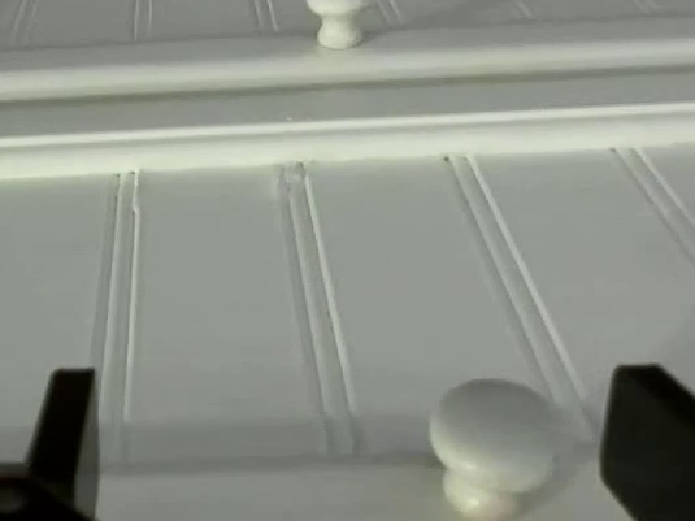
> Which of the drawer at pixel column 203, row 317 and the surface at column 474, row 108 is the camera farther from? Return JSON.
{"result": "surface at column 474, row 108"}
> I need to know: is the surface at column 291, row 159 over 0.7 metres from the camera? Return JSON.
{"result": false}
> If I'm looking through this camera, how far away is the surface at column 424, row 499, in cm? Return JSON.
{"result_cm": 21}
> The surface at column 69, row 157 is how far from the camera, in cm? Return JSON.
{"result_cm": 33}
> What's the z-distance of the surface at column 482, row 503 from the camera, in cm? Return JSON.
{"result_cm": 20}
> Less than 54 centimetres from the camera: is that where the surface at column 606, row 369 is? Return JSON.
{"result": true}
